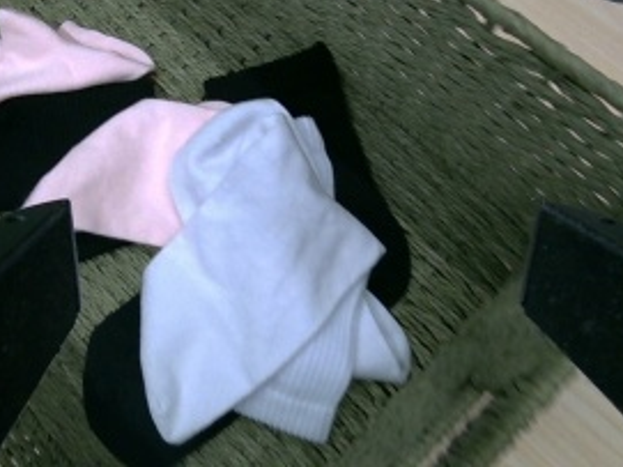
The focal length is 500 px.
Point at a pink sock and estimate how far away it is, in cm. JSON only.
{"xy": [40, 60], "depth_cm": 28.7}
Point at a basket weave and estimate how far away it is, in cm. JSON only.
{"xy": [500, 127], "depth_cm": 20.4}
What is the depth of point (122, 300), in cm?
27.0
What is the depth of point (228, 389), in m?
0.229
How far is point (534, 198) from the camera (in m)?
0.224
